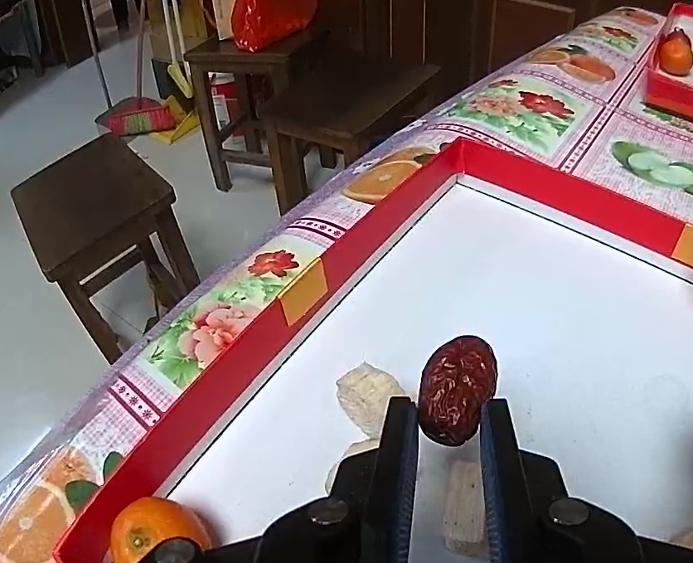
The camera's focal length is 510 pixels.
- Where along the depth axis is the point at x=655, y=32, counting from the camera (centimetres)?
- 41.6 cm
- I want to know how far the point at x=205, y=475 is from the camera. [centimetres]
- 14.7 cm
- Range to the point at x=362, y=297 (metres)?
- 0.191 m
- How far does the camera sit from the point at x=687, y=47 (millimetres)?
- 321 mm
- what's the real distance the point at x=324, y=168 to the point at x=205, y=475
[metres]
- 1.266 m
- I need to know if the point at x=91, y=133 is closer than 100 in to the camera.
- yes
